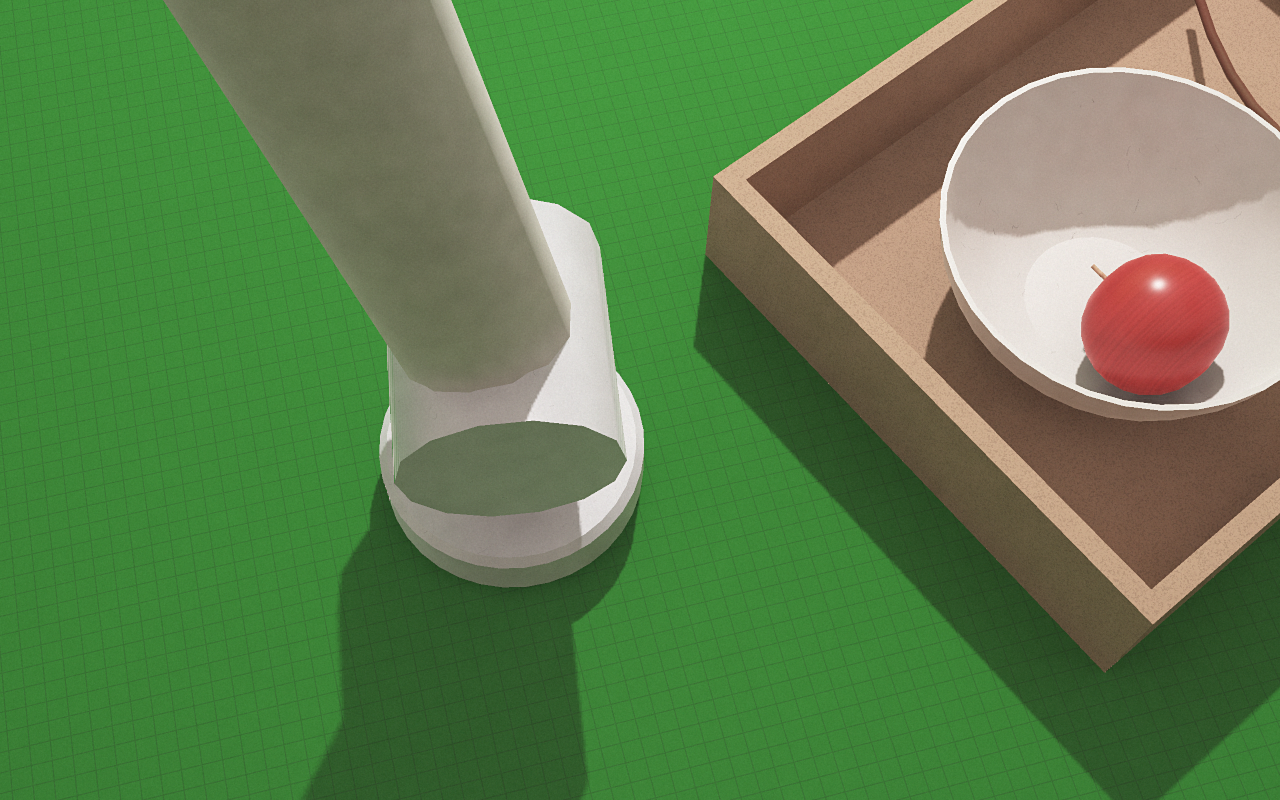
Looking through the camera, the bowl at <1109, 207> is about 86.4 centimeters away.
The segment joining the bowl at <1109, 207> and the surface at <1277, 234> has a length of 8.9 centimeters.
The depth of the surface at <974, 248> is 83.4 centimeters.
The camera is separated from the surface at <635, 430> by 77.5 centimeters.
The nearer to the camera, of the surface at <435, 572> and the surface at <734, 111>, is the surface at <435, 572>.
From the viewpoint of this photo, the surface at <1048, 507> is 71.8 centimeters away.
